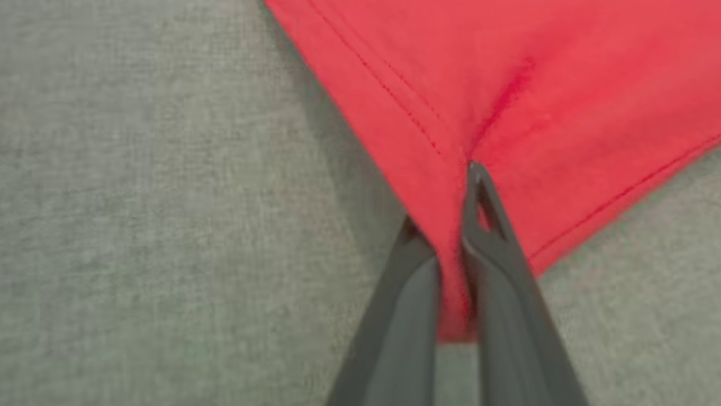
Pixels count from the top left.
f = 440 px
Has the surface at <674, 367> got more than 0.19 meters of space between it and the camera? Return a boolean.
false
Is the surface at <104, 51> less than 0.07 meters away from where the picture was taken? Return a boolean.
false
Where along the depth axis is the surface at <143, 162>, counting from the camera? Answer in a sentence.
The surface at <143, 162> sits about 0.135 meters away.
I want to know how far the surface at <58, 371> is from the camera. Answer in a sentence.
I'd estimate 0.112 meters.
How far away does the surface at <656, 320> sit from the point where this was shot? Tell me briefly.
Looks like 0.119 meters.
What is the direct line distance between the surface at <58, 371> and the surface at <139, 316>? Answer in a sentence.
It comes to 0.019 meters.
